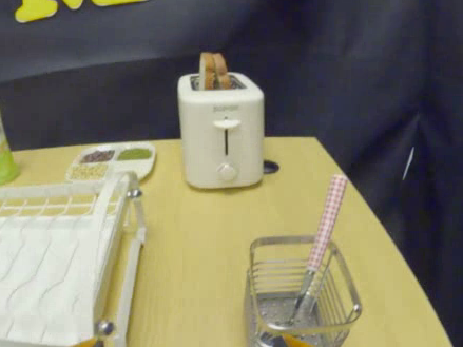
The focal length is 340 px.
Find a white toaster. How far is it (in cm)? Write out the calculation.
Position in the image: (217, 112)
Edge pixels: (180, 132), (262, 128)
Apparent span = sqrt((262 - 180)^2 + (132 - 128)^2) = 82 px
Real span ≈ 11.6 cm
Distance from the camera = focal length * real span / apparent span = 340 * 11.6 / 82 = 48.1 cm
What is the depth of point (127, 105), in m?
0.761
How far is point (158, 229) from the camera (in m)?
0.441
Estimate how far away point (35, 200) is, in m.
0.507
